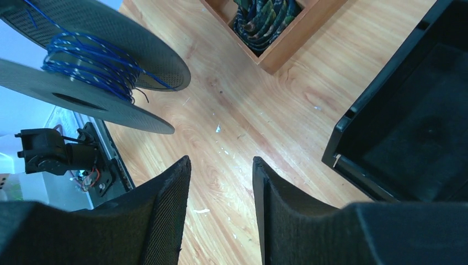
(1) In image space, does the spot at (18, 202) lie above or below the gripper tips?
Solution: The spot at (18, 202) appears below the gripper tips in the image.
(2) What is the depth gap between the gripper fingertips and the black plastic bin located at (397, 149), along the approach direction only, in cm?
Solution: Along the tool axis, the black plastic bin located at (397, 149) sits beyond the tool tip by 7 cm.
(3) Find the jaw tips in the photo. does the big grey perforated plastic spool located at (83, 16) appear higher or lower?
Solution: The big grey perforated plastic spool located at (83, 16) is higher in the photo.
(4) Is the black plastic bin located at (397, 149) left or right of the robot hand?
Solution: With the gripper as reference, the black plastic bin located at (397, 149) sits to the right.
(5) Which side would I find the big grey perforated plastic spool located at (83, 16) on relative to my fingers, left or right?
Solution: With respect to the fingers, the big grey perforated plastic spool located at (83, 16) is located on the left.
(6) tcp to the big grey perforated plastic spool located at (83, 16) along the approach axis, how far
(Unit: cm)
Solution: The forward offset of the big grey perforated plastic spool located at (83, 16) from the gripper's fingertips along the approach axis is 11 cm.
